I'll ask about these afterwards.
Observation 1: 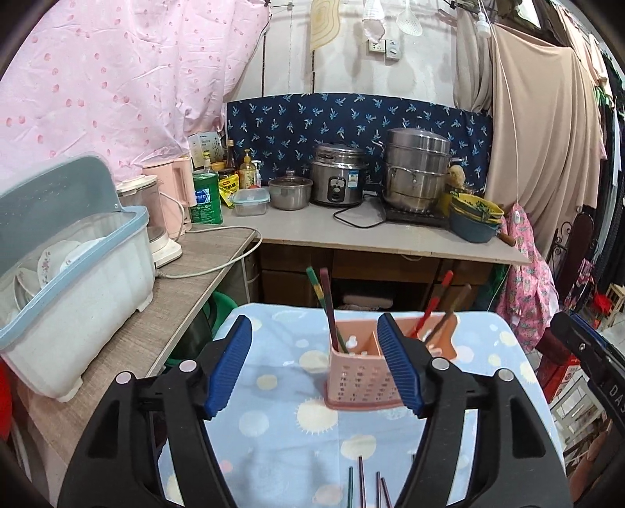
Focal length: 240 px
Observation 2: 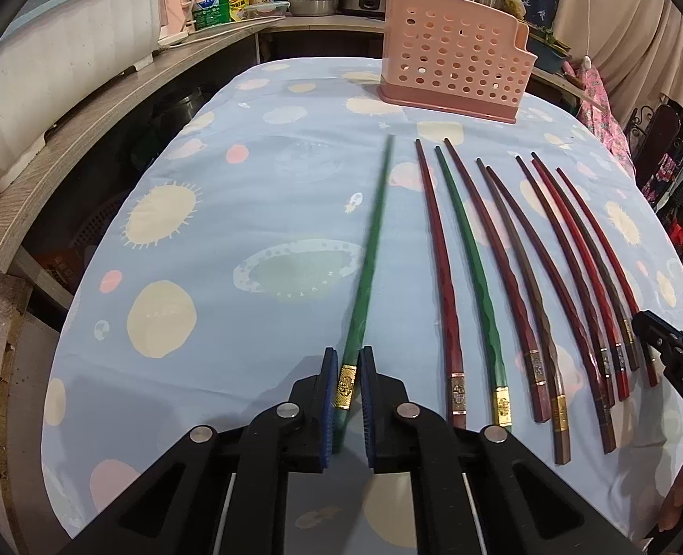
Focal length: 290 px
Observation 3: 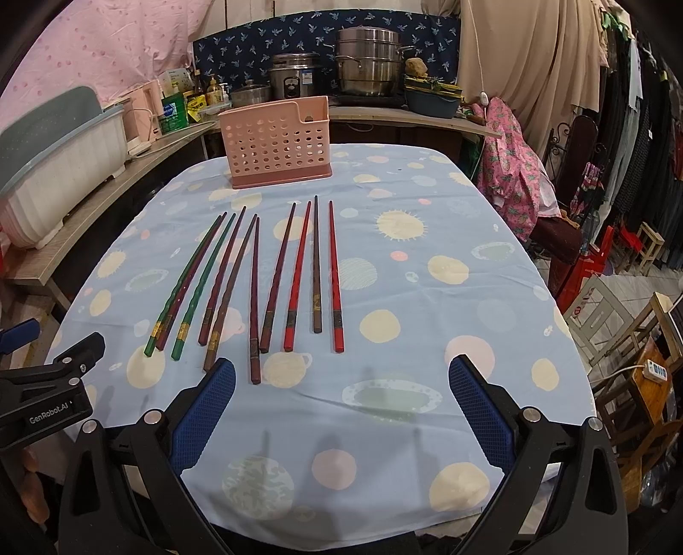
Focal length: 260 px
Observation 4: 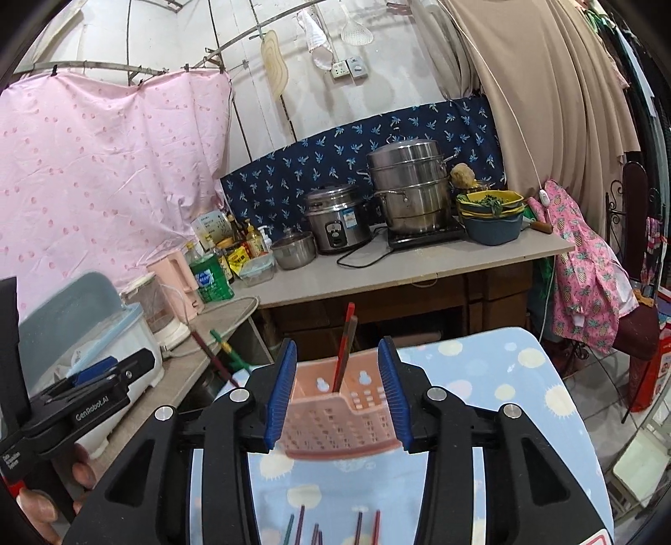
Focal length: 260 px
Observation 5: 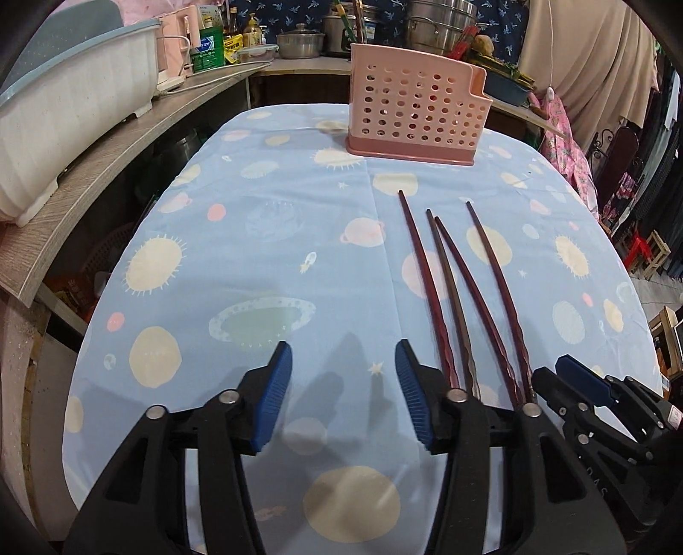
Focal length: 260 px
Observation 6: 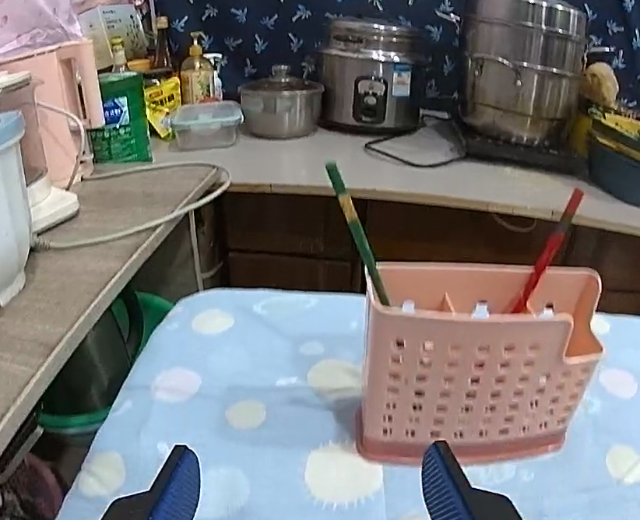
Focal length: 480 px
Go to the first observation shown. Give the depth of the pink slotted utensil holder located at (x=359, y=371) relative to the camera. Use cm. Roughly 26.4 centimeters
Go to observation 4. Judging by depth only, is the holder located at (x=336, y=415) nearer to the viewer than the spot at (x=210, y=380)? Yes
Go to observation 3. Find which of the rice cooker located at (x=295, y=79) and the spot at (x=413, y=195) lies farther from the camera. The rice cooker located at (x=295, y=79)
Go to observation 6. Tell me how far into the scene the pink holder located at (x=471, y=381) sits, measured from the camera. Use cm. Roughly 31.5 centimeters
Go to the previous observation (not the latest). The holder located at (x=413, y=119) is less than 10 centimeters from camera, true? No
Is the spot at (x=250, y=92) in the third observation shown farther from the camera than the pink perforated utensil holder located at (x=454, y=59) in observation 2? Yes
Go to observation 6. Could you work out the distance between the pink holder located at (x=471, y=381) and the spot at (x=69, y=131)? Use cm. Roughly 70.6 centimeters
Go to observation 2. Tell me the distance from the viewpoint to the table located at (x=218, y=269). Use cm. Roughly 15.5 centimeters
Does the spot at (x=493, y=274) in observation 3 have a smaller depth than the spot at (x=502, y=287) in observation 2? No
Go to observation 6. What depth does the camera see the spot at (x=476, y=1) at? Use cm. Roughly 85.3 centimeters
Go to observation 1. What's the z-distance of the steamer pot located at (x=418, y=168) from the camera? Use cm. Roughly 79.4 centimeters
